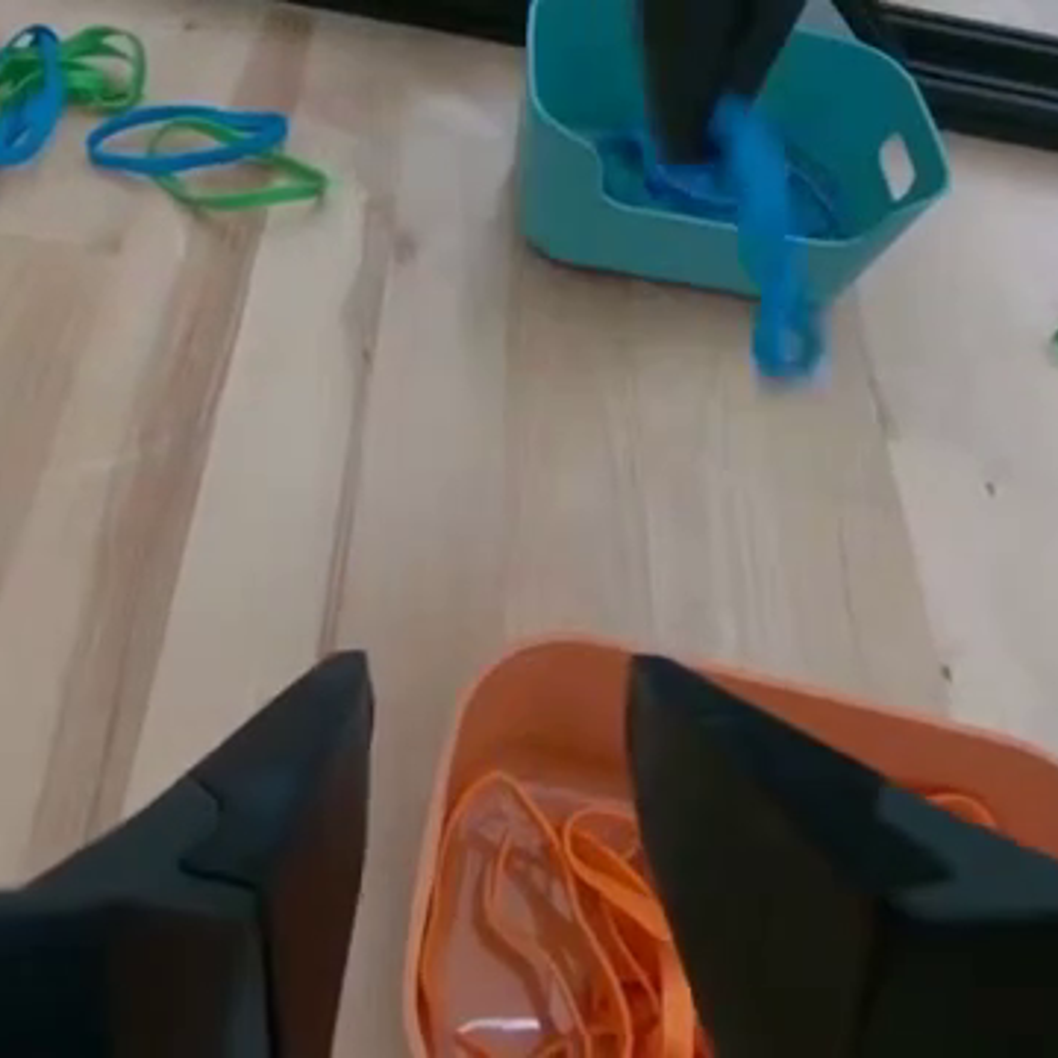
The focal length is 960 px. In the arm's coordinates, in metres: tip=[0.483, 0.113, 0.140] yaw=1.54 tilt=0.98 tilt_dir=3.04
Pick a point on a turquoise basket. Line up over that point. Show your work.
Turquoise basket: pixel (850, 133)
Going straight down, the gripper lands at: (419, 897)
Error right in the picture ≈ 0.178 m
Error up in the picture ≈ 0.310 m
Picture right, in the arm's axes = (cos(yaw), sin(yaw)) = (cos(1.54), sin(1.54)) = (0.031, 1.000)
Picture up, in the arm's axes = (-sin(yaw), cos(yaw)) = (-1.000, 0.031)
Move = error right × picture right + error up × picture up = 0.178 × (0.031, 1.000) + 0.310 × (-1.000, 0.031) = (-0.304, 0.188) m
New position = tip + move = (0.483, 0.113) + (-0.304, 0.188) = (0.179, 0.301) m
Distance to move = √((-0.304)² + 0.188²) = 0.357 m
Lined up before moving (within 0.02 m)? 0.357 ≥ 0.02, so no
